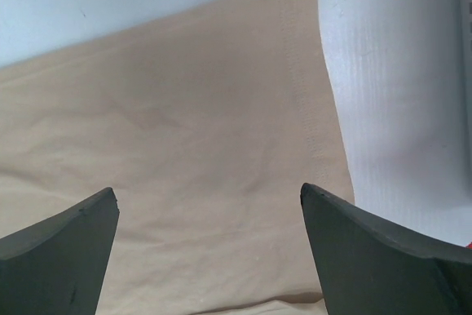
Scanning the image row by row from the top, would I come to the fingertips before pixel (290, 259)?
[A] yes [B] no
A
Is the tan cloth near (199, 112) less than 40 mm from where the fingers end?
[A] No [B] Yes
A
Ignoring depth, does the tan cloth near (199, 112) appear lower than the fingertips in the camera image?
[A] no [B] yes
A
